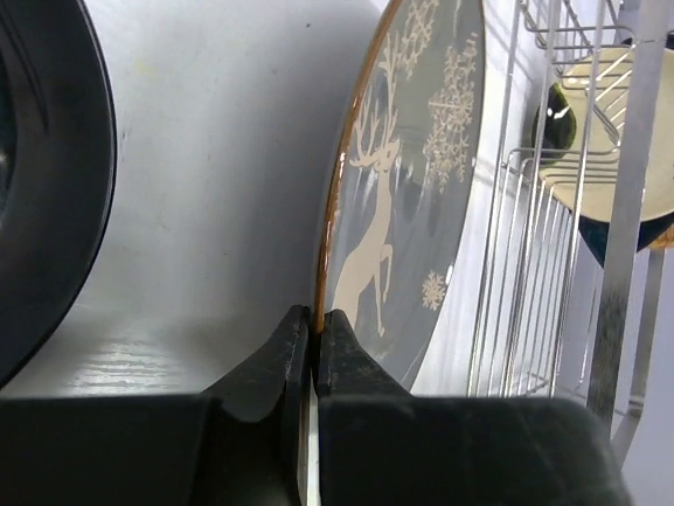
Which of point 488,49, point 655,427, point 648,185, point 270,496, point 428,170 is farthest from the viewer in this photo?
point 655,427

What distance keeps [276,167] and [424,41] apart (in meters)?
0.08

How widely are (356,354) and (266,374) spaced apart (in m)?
0.02

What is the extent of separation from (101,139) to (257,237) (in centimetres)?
7.1

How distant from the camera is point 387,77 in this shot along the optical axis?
0.544 feet

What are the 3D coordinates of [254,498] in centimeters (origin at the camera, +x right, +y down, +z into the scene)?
(-1.1, 3.2, 5.9)

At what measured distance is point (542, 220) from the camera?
1.582 feet

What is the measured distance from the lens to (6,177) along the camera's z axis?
0.346 ft

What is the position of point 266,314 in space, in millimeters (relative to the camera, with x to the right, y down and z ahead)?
(-28, 25, 184)

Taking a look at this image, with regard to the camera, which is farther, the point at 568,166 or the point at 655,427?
the point at 655,427

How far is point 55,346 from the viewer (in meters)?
0.12

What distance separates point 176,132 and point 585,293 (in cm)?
71.5

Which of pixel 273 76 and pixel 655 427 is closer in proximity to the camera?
pixel 273 76

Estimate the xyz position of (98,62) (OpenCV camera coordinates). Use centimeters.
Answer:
(-5.9, -4.7, 11.4)

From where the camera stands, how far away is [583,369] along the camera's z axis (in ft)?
2.25

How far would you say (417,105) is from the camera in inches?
7.59

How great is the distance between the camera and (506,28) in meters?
0.37

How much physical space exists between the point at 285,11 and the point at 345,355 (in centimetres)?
14.3

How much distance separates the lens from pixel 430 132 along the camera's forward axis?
0.21 meters

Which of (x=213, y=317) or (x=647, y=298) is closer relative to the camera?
(x=213, y=317)

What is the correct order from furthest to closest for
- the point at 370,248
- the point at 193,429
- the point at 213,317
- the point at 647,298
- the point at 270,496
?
1. the point at 647,298
2. the point at 370,248
3. the point at 213,317
4. the point at 270,496
5. the point at 193,429

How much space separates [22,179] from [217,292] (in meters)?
0.07

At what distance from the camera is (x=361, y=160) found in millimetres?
162
